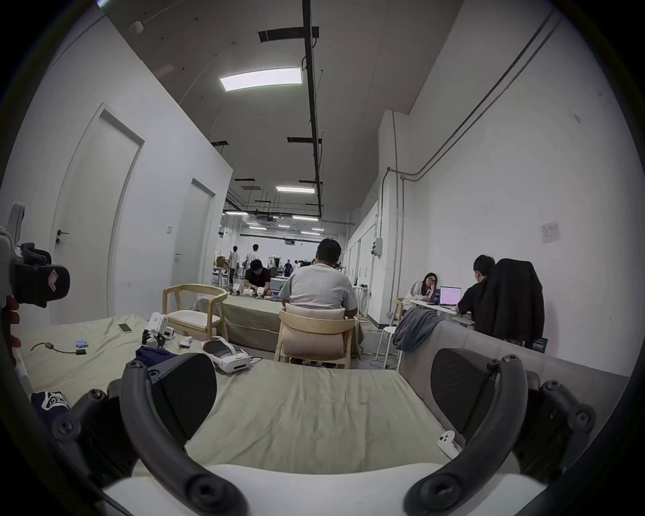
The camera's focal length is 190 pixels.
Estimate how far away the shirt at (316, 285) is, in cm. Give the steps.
Actual size ~ 50.8 cm
Edges: (284, 284), (352, 287)
Apparent size = sqrt((352 - 284)**2 + (287 - 284)**2) = 68 px
Depth = focal length * actual size / apparent size = 190 * 50.8 / 68 = 141.9 cm
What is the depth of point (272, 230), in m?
7.762
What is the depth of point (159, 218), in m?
1.999
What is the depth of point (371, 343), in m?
2.699
